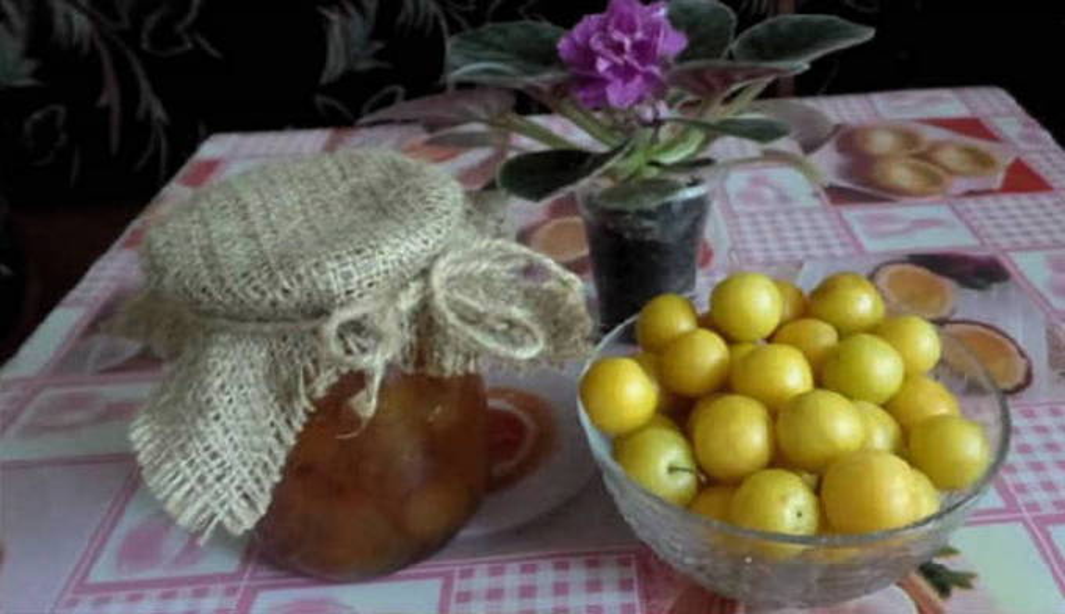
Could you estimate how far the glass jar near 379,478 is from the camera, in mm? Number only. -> 642
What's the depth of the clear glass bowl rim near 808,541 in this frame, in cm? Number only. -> 56.9
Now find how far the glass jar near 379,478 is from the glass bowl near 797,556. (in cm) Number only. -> 17.4
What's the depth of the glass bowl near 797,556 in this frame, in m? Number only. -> 0.581
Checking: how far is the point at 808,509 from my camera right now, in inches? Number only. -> 23.0
